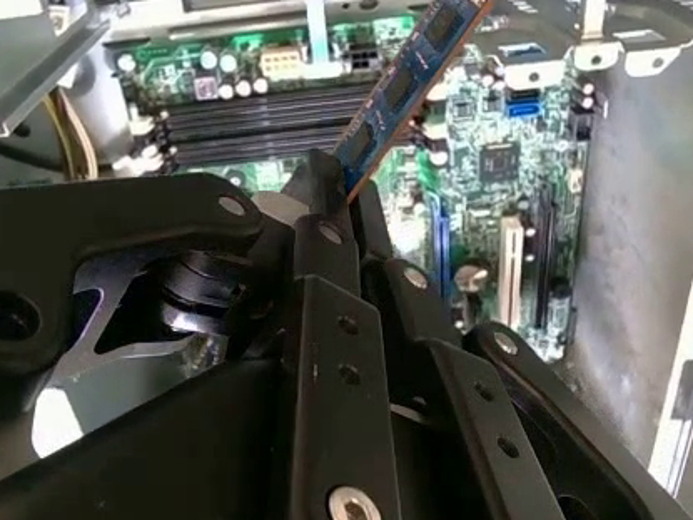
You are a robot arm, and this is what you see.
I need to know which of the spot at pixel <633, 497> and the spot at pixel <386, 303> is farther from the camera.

The spot at pixel <386, 303>.

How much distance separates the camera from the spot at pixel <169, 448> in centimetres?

Around 6.9 cm.

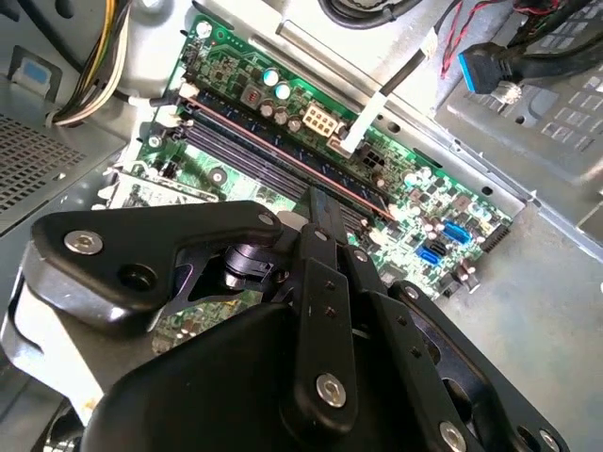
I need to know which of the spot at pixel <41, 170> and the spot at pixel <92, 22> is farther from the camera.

The spot at pixel <92, 22>.

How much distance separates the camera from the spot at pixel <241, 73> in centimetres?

Around 21.3 cm.

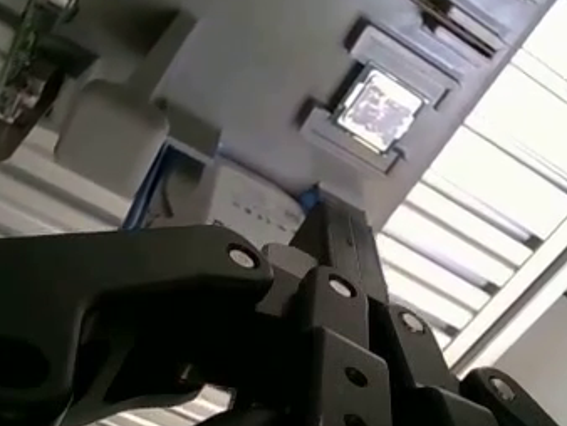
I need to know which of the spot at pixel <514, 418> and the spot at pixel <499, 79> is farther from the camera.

The spot at pixel <499, 79>.

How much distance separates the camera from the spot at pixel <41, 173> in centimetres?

Around 37.9 cm.

